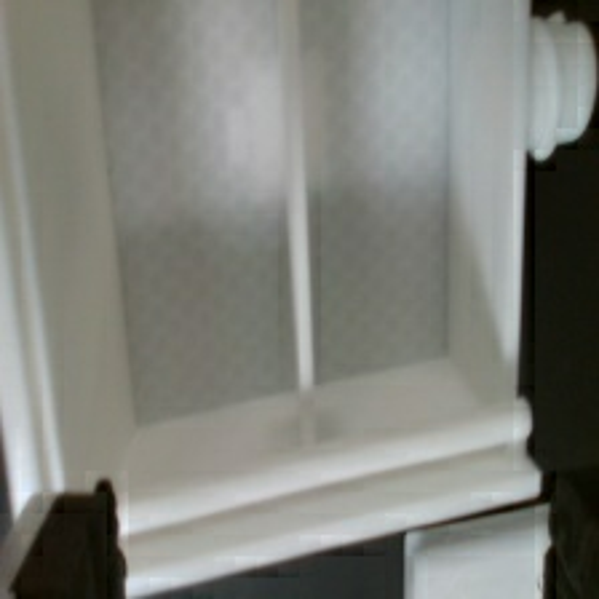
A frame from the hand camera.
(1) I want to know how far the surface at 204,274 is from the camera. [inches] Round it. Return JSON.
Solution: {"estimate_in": 6}
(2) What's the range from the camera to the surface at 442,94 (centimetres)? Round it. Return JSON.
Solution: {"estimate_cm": 16}
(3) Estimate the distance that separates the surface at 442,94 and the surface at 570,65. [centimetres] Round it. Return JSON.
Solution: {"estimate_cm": 4}
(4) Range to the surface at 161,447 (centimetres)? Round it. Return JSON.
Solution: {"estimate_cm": 16}
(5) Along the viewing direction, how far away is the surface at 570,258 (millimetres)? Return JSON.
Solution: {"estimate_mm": 174}
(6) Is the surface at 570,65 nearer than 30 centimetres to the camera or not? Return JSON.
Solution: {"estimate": true}
